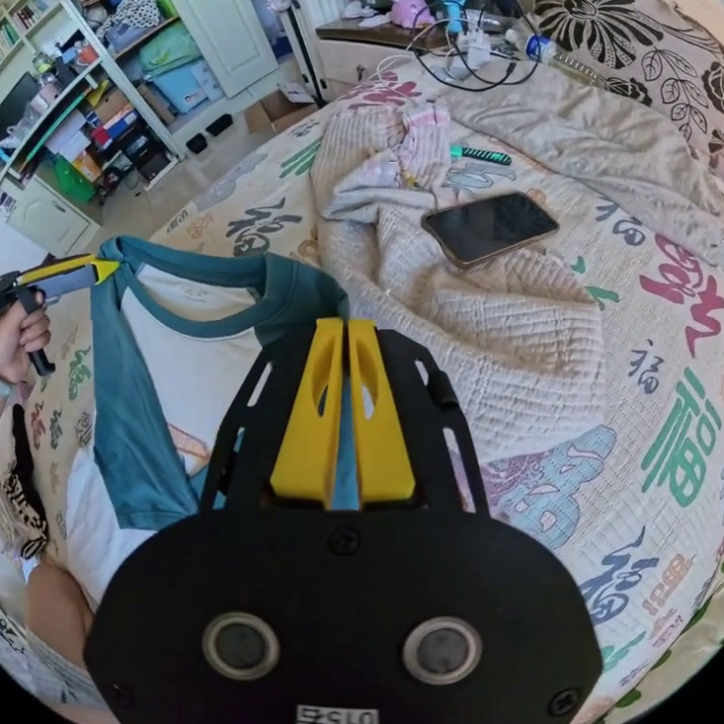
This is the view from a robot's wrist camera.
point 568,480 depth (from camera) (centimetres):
21.8
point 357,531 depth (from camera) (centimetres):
5.1
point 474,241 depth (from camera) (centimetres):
25.5
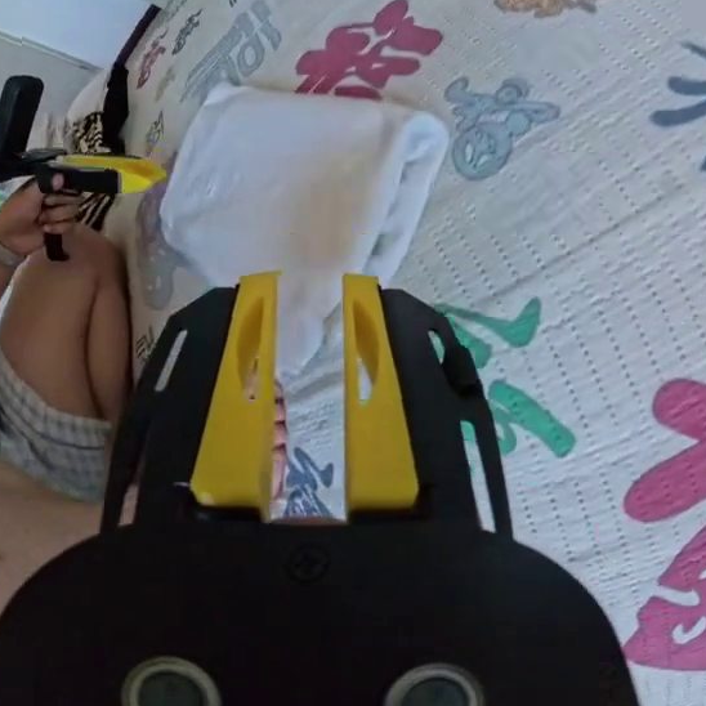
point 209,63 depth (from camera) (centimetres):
32.7
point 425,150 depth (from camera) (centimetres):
19.0
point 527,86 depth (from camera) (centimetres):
15.2
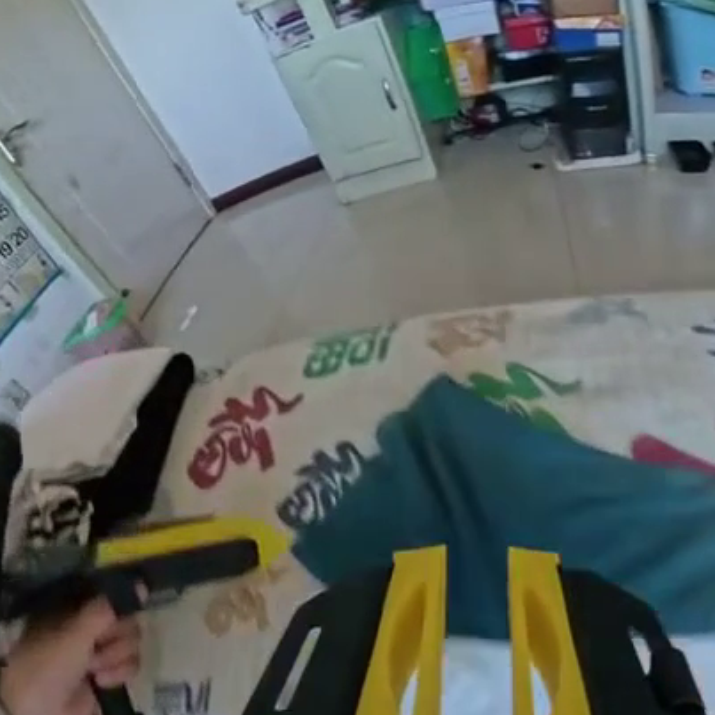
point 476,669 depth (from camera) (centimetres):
22.6
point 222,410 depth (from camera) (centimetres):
51.4
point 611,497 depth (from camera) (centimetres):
27.0
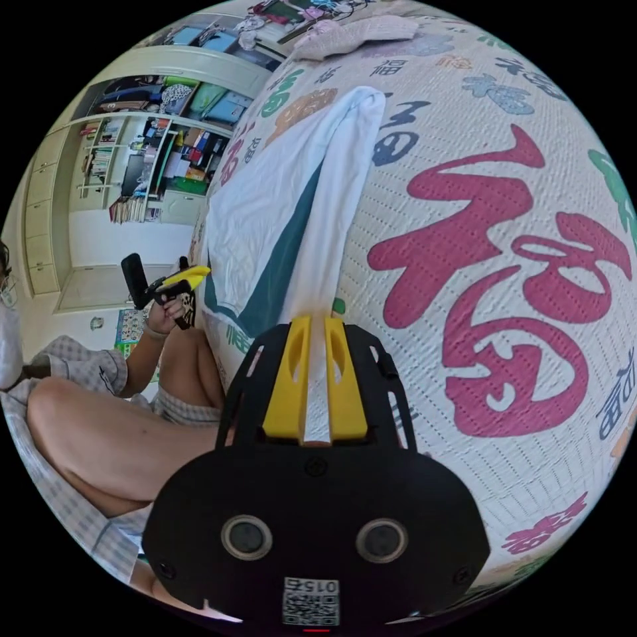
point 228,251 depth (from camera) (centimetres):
33.6
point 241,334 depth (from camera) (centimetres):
34.4
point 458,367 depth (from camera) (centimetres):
10.4
